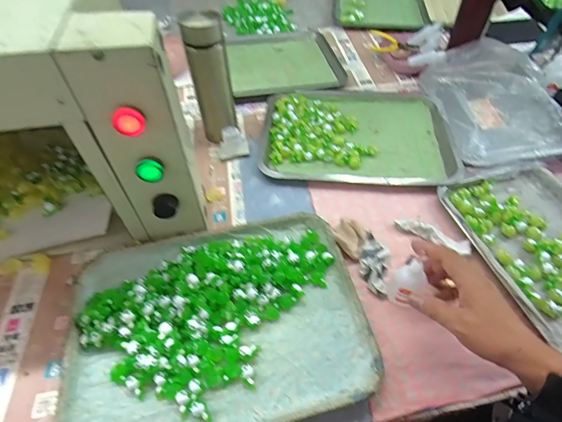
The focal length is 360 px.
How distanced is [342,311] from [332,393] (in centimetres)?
9.5

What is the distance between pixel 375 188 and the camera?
22.58 inches

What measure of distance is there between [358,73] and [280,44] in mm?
220

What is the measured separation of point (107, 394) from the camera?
1.335 feet

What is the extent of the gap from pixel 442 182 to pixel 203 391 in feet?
1.517

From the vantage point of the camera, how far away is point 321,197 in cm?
57.6

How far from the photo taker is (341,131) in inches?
26.54

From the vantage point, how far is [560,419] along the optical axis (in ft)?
1.014

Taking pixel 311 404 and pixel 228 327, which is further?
pixel 228 327

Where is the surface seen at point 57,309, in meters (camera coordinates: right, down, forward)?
(-0.283, 0.125, 0.480)

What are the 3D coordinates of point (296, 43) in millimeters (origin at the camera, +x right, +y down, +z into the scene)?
(41, -421, 903)

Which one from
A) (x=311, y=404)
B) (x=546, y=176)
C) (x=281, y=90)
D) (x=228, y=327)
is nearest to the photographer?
(x=311, y=404)

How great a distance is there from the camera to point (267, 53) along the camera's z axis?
0.856 meters

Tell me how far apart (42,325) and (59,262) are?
0.296 feet

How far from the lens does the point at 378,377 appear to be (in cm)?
38.1

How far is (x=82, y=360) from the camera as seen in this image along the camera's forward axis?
42.7cm

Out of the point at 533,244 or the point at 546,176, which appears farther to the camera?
the point at 546,176

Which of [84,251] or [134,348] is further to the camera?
[84,251]

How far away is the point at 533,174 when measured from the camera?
1.869ft

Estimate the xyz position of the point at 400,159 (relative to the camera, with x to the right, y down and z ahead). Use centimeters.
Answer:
(21.5, -9.2, 62.7)

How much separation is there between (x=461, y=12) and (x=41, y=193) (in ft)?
2.847

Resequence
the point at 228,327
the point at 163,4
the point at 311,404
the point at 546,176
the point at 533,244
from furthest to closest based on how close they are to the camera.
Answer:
the point at 163,4 → the point at 546,176 → the point at 533,244 → the point at 228,327 → the point at 311,404
